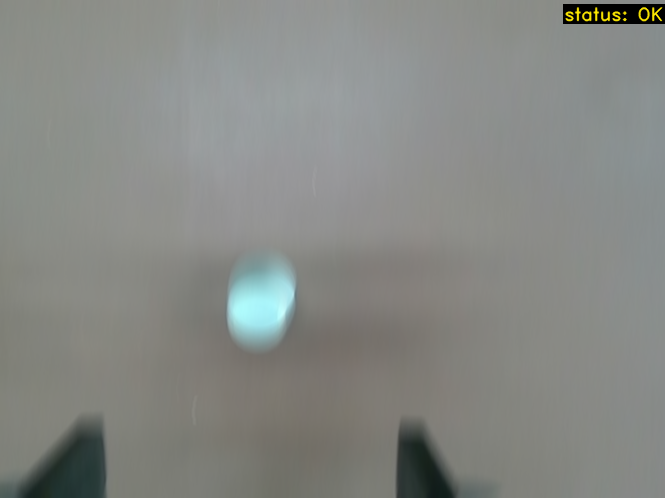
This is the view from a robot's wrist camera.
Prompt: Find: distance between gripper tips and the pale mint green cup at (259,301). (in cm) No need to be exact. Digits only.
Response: 30

